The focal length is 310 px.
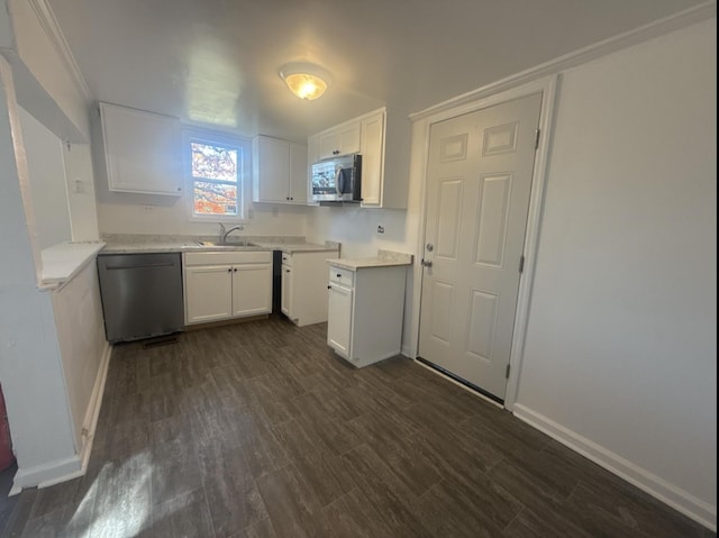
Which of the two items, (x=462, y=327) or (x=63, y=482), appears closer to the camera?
(x=63, y=482)

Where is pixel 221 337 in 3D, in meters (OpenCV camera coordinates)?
(-1.38, 0.69, 3.11)

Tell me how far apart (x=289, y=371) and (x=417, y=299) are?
125 cm

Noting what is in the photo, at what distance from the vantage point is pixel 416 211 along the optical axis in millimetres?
2738

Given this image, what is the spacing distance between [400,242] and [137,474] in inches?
94.1

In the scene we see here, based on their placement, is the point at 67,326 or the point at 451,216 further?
the point at 451,216

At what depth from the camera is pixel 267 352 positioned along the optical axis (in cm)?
283

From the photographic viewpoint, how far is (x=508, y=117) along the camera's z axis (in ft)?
6.69

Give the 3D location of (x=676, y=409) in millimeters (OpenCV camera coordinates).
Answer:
(1416, 627, 1383)

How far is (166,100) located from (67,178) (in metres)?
1.03

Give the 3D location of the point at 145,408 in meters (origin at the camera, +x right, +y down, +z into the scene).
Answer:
(-1.36, 0.88, 1.96)

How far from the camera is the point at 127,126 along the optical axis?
9.09 feet

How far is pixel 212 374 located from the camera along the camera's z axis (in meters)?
2.40

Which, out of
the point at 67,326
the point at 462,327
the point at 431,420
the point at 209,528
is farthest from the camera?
the point at 462,327

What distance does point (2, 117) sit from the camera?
120cm

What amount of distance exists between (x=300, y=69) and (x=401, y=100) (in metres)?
0.85

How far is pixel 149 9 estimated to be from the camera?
1454 mm

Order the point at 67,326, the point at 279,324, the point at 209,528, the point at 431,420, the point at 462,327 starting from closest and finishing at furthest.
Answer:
the point at 209,528 → the point at 67,326 → the point at 431,420 → the point at 462,327 → the point at 279,324

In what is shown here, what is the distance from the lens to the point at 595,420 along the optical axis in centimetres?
171

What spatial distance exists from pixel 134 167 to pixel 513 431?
3.74 meters

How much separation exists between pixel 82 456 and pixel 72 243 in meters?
1.96

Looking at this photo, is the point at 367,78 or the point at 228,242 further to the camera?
the point at 228,242

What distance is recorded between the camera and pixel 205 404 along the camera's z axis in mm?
2037
